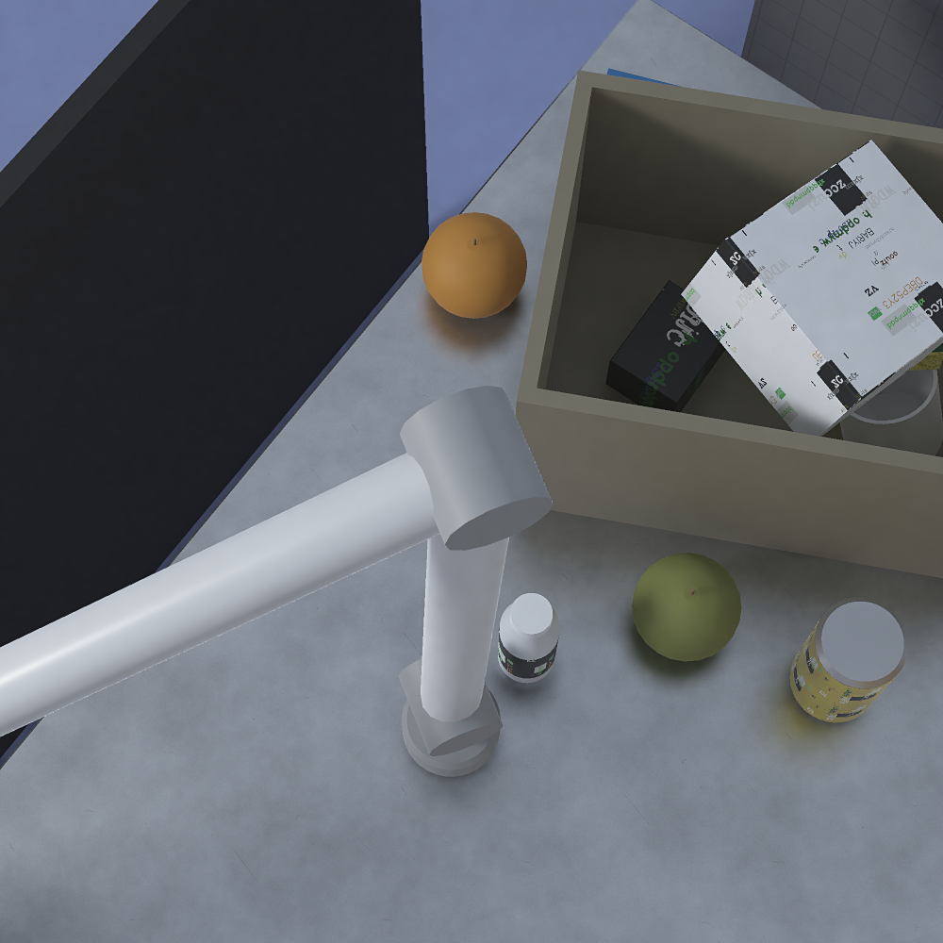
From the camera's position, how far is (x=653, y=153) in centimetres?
151.9

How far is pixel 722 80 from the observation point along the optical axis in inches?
66.78

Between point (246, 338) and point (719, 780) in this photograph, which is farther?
point (246, 338)

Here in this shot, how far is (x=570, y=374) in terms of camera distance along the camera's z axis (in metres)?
1.605

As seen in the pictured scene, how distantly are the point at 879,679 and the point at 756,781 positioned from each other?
0.149 m

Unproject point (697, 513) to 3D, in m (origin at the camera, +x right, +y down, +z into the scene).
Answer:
(0.170, 0.032, 1.515)

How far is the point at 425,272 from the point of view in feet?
5.189

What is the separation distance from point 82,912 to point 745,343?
632 mm

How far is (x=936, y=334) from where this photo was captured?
1.379 meters

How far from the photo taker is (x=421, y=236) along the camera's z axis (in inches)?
98.69

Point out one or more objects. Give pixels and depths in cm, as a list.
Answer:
- can (849, 659): 140.7 cm
- box (665, 355): 155.7 cm

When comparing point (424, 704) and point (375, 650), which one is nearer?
point (424, 704)

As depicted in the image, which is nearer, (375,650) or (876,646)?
(876,646)

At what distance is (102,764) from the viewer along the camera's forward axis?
150.3 centimetres

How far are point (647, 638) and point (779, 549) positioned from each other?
143 millimetres

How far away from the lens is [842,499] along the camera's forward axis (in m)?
1.429

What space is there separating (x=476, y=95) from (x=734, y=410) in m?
1.135

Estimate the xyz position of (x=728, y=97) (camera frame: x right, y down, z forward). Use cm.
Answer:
(18.4, -26.8, 144.2)
